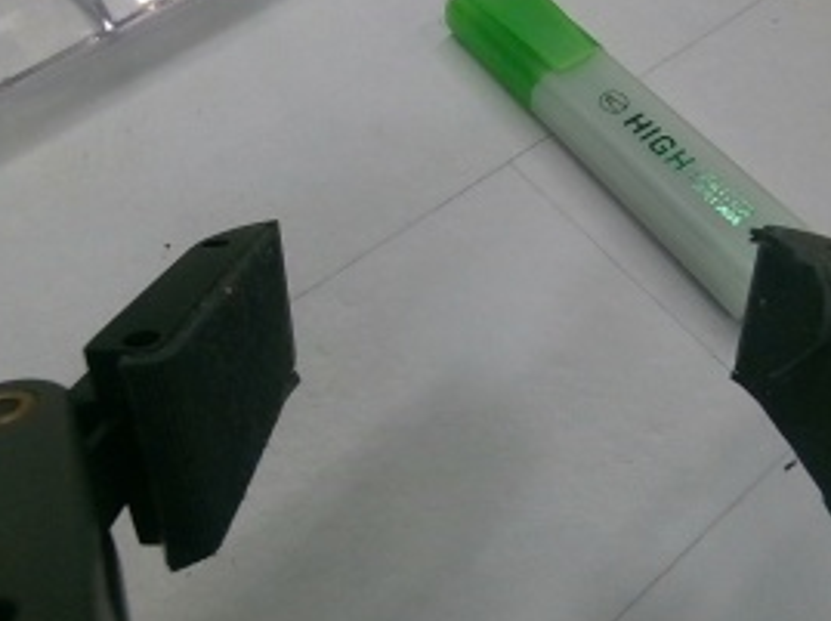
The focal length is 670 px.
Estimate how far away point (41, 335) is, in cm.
14.6
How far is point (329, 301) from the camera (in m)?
0.15
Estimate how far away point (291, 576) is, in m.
0.12
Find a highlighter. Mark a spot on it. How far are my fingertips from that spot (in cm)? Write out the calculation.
Where the fingertips would meet: at (502, 301), depth ≈ 10.8 cm
Highlighter: at (622, 134), depth ≈ 15.6 cm
Forward = object depth - fingertip depth = 15.6 - 10.8 = 4.8 cm
Right of the fingertips ≈ 3.0 cm
Down from the fingertips ≈ -4.1 cm
Distance = √(forward² + right² + down²) = √(4.8² + 3.0² + (-4.1)²) = 7.0 cm
